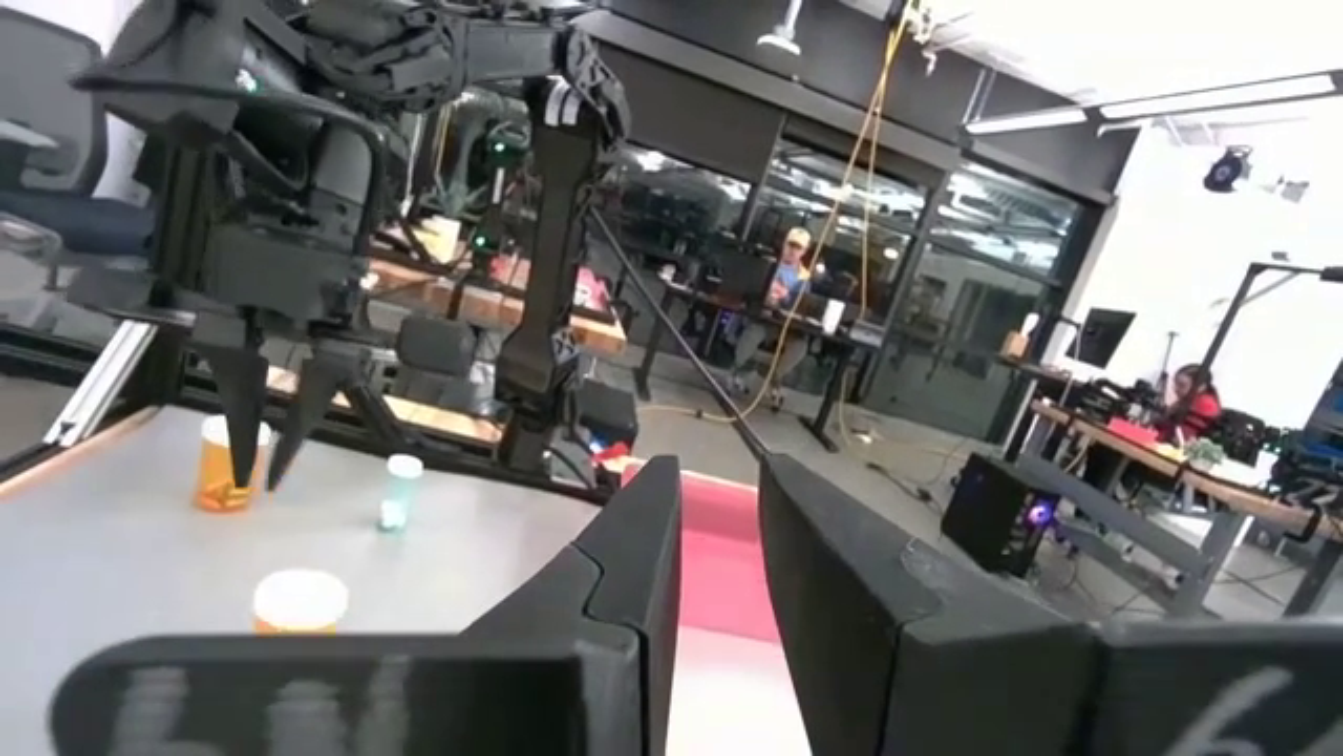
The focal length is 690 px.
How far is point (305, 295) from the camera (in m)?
0.33
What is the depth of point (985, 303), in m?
4.25
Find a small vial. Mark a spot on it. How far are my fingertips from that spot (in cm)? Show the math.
Where the fingertips would meet: pixel (740, 496), depth ≈ 10.9 cm
Small vial: pixel (393, 511), depth ≈ 63.1 cm
Forward = object depth − fingertip depth = 63.1 − 10.9 = 52.2 cm
Right of the fingertips ≈ -27.0 cm
Down from the fingertips ≈ 10.3 cm
Distance = √(forward² + right² + down²) = √(52.2² + (-27.0)² + 10.3²) = 59.7 cm
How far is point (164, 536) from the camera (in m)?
0.53
